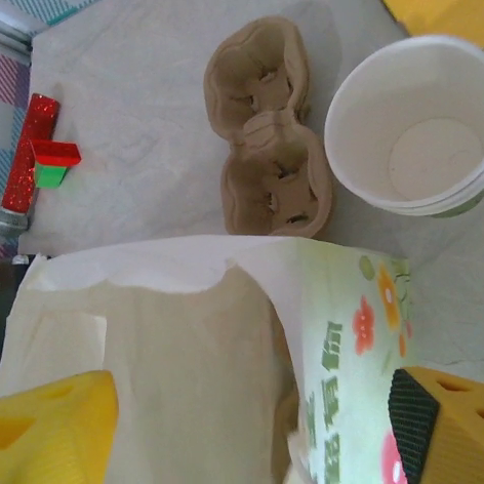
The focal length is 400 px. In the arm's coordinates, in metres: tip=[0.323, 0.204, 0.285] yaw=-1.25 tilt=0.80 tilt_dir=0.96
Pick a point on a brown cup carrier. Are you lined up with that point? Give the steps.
Brown cup carrier: pixel (276, 182)
Going straight down, the gripper lands at: (431, 326)
Gap right in the image ≈ -0.125 m
Gap up in the image ≈ 0.136 m
Image right, in the arm's axes = (cos(yaw), sin(yaw)) = (cos(-1.25), sin(-1.25)) = (0.315, -0.949)
Image up, in the arm's axes = (-sin(yaw), cos(yaw)) = (0.949, 0.315)
Move = gap right · image right + gap up · image up = -0.125 · (0.315, -0.949) + 0.136 · (0.949, 0.315) = (0.090, 0.161) m
Target = tip + move = (0.323, 0.204) + (0.090, 0.161) = (0.413, 0.365) m
Length of the move = √(0.090² + 0.161²) = 0.184 m
Lined up (within 0.02 m)? 0.184 ≥ 0.02, so no
